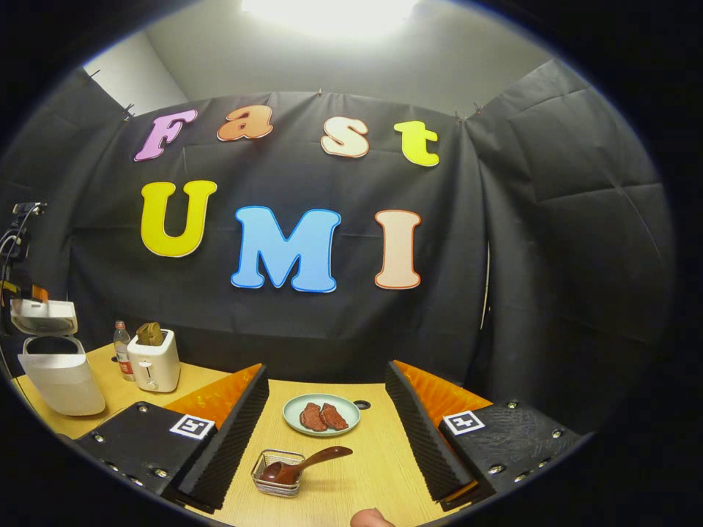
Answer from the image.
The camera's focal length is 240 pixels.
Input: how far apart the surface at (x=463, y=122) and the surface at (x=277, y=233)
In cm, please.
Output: 110.5cm.
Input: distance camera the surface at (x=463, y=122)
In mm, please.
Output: 906mm.
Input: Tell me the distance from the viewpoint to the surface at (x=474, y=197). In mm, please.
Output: 816mm.
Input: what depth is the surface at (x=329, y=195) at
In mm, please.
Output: 817mm.
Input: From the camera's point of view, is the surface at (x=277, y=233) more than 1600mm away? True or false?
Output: False.
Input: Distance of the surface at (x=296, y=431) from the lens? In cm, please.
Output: 42.8cm.
